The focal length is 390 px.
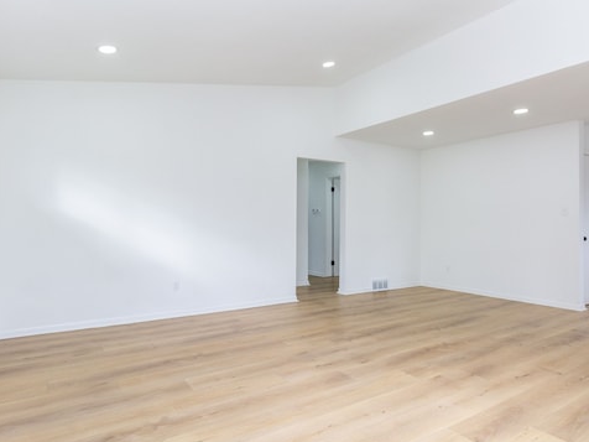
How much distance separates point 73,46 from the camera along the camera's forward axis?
11.0ft

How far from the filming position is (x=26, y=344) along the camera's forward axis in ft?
11.6

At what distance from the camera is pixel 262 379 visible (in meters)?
2.72

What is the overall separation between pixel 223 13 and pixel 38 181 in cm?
251

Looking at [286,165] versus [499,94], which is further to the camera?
[286,165]

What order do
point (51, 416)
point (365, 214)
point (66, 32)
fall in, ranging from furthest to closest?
point (365, 214)
point (66, 32)
point (51, 416)

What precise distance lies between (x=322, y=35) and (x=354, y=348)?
2.85 m

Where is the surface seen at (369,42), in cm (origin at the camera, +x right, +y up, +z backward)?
(75, 179, -402)

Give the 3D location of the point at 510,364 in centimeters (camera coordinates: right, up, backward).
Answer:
(166, -110, -299)

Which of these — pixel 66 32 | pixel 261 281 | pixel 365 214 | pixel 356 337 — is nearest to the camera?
pixel 66 32

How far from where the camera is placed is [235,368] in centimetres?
293

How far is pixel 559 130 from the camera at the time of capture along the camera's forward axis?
16.9 ft

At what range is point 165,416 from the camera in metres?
2.19

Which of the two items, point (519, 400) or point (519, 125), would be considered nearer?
point (519, 400)

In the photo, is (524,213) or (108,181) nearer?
(108,181)

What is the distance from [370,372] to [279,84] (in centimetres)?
377

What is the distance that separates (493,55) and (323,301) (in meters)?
3.50

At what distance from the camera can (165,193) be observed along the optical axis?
4547mm

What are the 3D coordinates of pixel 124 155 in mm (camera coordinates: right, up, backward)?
(-1873, 717, -4336)

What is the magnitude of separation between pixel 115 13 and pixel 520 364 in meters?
4.00

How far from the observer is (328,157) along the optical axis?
577cm

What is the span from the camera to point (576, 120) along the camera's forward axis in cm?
494

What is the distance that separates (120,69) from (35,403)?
307 centimetres
